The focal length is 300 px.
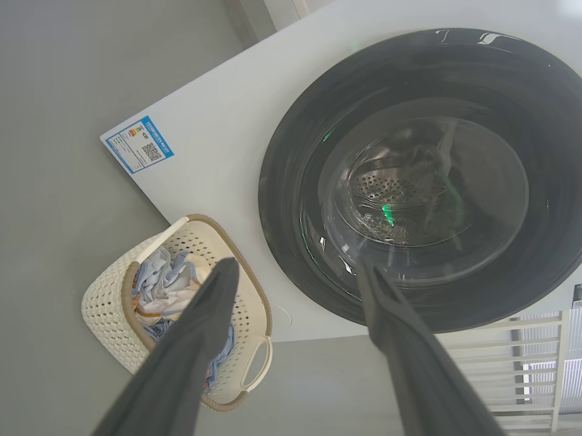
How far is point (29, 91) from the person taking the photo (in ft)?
1.450

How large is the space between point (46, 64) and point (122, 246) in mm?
314

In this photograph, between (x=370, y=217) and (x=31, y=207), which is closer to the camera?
(x=31, y=207)

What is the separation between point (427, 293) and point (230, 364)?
0.373 metres

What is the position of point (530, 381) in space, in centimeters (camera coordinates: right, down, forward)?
(146.7, 101.1, 173.8)

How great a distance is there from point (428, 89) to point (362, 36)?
100mm

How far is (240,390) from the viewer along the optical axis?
1.612 feet

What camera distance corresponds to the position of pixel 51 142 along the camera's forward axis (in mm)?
456

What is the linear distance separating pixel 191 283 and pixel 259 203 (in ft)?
0.568

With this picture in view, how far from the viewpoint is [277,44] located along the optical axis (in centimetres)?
35.7

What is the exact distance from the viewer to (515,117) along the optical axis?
342 millimetres

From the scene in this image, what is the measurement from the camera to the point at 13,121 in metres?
0.415

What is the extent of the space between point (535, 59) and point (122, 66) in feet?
2.269

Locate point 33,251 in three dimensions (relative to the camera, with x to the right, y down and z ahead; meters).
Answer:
(-0.339, 0.045, 0.403)

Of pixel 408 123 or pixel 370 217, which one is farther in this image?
pixel 370 217

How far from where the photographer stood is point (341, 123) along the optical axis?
1.247 ft

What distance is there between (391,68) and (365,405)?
136.4cm

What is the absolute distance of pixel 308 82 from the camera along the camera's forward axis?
374mm

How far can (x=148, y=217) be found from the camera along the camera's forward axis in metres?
0.573

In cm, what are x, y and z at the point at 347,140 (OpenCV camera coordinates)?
(7.8, -10.5, 40.4)
